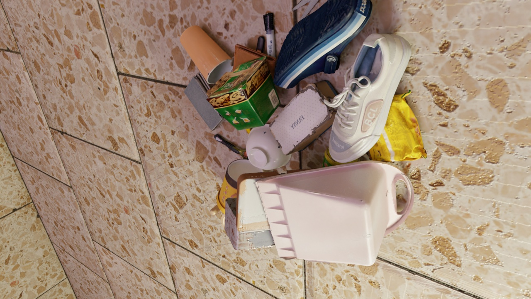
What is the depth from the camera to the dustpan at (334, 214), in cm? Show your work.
Edges: (260, 198), (413, 198)
Actual span across the view ≈ 30.7 cm
Apparent span = 413 - 260 = 153 px
Focal length ≈ 380 px
Distance = focal length · actual span / apparent span = 380 · 30.7 / 153 = 76.2 cm
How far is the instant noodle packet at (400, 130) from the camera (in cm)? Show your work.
Edges: (409, 90), (409, 160)
Actual span across the view ≈ 12.9 cm
Apparent span = 160 - 90 = 70 px
Distance = focal length · actual span / apparent span = 380 · 12.9 / 70 = 70.0 cm
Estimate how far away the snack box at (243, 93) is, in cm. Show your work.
Edges: (207, 100), (273, 80)
Actual span across the view ≈ 14.0 cm
Apparent span = √((273 - 207)² + (100 - 80)²) = 69 px
Distance = focal length · actual span / apparent span = 380 · 14.0 / 69 = 77.1 cm
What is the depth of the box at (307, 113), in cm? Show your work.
Edges: (277, 142), (336, 91)
Actual span across the view ≈ 16.2 cm
Apparent span = √((336 - 277)² + (142 - 91)²) = 78 px
Distance = focal length · actual span / apparent span = 380 · 16.2 / 78 = 78.9 cm
